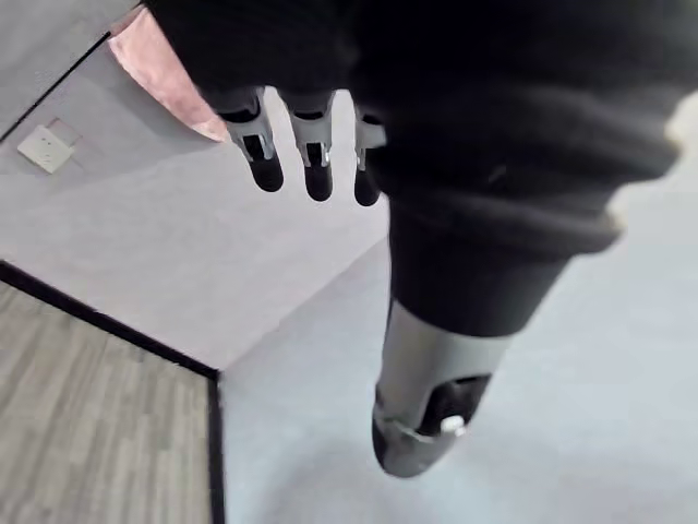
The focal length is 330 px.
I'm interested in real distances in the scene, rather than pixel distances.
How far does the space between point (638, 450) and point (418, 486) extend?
331 mm

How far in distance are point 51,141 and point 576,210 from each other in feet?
3.10

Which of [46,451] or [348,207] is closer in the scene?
[46,451]

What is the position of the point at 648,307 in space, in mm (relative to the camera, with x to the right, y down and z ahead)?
(493, 60, 559)

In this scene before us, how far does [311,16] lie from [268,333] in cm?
109.3

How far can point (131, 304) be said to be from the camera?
2.954 ft

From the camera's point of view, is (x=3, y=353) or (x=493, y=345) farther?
(x=3, y=353)

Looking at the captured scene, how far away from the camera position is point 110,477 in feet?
2.30

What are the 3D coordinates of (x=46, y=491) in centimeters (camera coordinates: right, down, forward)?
(-56.4, 39.8, 58.3)

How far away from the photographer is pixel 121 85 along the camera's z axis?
2.208 feet

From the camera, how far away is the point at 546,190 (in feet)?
0.23

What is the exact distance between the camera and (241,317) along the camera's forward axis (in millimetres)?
1044

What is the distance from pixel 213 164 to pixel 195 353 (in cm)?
59.5

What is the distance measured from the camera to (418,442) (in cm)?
11.1

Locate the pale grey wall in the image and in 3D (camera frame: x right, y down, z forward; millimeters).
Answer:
[164,250], at (-508, -55, 864)

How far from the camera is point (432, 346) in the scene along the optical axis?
9.4 centimetres

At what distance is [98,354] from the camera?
2.934 ft

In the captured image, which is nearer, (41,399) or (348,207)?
(41,399)
